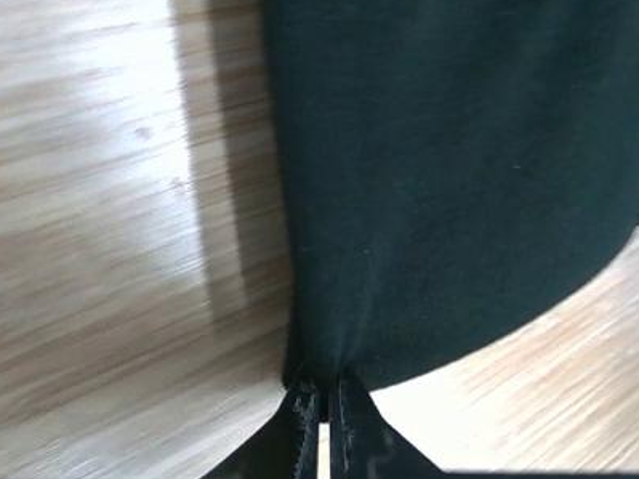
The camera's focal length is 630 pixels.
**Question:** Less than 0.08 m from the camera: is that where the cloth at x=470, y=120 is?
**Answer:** No.

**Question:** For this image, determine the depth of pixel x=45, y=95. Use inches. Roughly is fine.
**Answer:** About 4 in.

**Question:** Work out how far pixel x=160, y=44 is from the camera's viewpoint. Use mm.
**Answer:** About 108 mm.

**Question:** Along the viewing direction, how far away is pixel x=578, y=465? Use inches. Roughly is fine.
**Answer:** About 11 in.

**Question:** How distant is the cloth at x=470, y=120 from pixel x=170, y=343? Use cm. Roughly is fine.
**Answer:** About 9 cm.

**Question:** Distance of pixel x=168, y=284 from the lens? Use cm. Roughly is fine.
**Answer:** About 12 cm.

